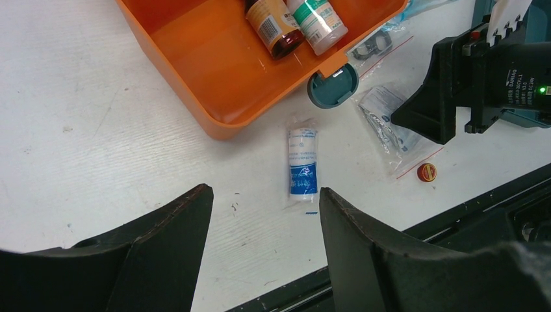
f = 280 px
<question>Treated as a south-up map, would the brown bottle at column 268, row 15 lie to the south of the small red cap at column 427, row 169?</question>
<answer>Yes</answer>
<question>Rotating the image by a half turn, which half holds the small red cap at column 427, row 169, right or left?</question>
<answer>Left</answer>
<question>If the picture were mirrored top-to-bottom, would the brown bottle at column 268, row 15 then sit nearer the top edge than the small red cap at column 427, row 169?</question>
<answer>No</answer>
